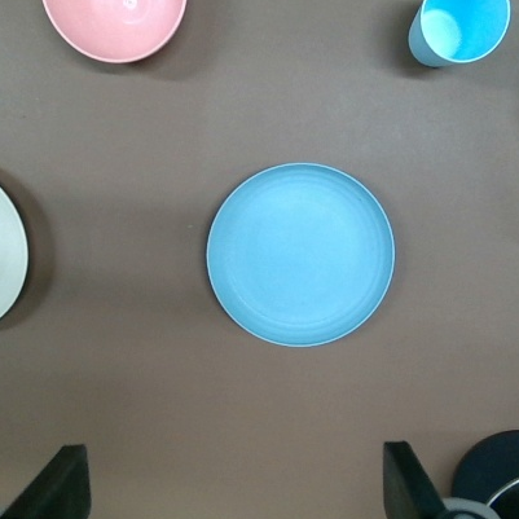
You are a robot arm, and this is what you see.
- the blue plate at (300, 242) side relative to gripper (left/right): Right.
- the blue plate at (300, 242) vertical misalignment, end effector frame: 1.6 inches up.
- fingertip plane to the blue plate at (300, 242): 15.5 inches.
